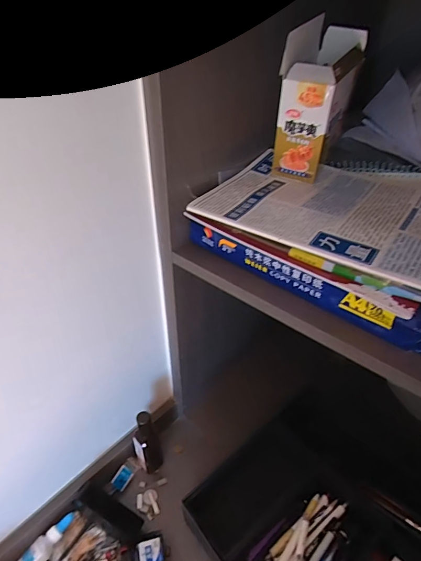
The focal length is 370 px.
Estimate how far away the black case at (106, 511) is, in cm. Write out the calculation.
Edges: (79, 491), (140, 537)
Actual size ≈ 11.7 cm
Size in pixels = √((140 − 79)² + (537 − 491)²) = 76 px
Depth = focal length × actual size ÷ size in pixels = 370 × 11.7 ÷ 76 = 57.0 cm
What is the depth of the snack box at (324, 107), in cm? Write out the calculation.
Edges: (324, 13), (273, 171)
Actual size ≈ 22.2 cm
Size in pixels = √((324 − 273)² + (171 − 13)²) = 166 px
Depth = focal length × actual size ÷ size in pixels = 370 × 22.2 ÷ 166 = 49.5 cm
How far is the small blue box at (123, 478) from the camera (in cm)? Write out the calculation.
Edges: (130, 467), (114, 490)
Actual size ≈ 4.8 cm
Size in pixels = √((130 − 114)² + (490 − 467)²) = 28 px
Depth = focal length × actual size ÷ size in pixels = 370 × 4.8 ÷ 28 = 63.4 cm
